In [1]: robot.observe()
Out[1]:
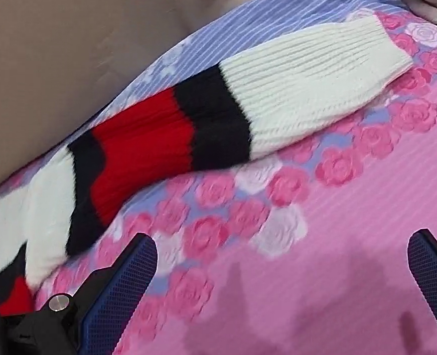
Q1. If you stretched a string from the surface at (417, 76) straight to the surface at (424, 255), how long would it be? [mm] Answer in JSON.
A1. {"estimate_mm": 119}

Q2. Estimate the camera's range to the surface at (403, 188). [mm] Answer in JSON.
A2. {"estimate_mm": 127}

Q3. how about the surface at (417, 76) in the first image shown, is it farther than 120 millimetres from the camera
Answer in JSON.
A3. {"estimate": true}

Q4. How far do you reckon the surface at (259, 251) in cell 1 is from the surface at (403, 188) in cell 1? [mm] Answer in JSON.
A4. {"estimate_mm": 75}

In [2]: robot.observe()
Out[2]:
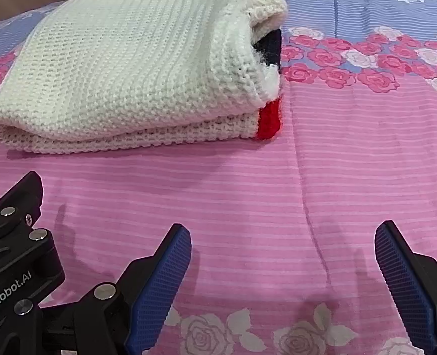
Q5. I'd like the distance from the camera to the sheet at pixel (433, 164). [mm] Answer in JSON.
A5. {"estimate_mm": 195}

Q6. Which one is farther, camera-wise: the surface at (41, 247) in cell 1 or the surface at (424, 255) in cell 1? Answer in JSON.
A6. {"estimate": "surface at (41, 247) in cell 1"}

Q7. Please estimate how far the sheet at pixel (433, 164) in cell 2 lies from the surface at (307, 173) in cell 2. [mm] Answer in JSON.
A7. {"estimate_mm": 101}

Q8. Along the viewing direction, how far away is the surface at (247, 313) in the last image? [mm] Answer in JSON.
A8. {"estimate_mm": 165}

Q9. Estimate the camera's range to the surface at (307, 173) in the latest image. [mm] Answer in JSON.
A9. {"estimate_mm": 212}

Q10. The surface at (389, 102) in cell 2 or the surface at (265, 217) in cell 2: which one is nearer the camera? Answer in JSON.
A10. {"estimate": "surface at (265, 217) in cell 2"}

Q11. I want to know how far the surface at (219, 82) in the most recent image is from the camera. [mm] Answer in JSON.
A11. {"estimate_mm": 189}

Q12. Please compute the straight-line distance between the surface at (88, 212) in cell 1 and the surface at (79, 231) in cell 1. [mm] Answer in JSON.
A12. {"estimate_mm": 16}

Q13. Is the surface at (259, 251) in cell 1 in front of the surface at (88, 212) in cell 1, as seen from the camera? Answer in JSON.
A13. {"estimate": true}

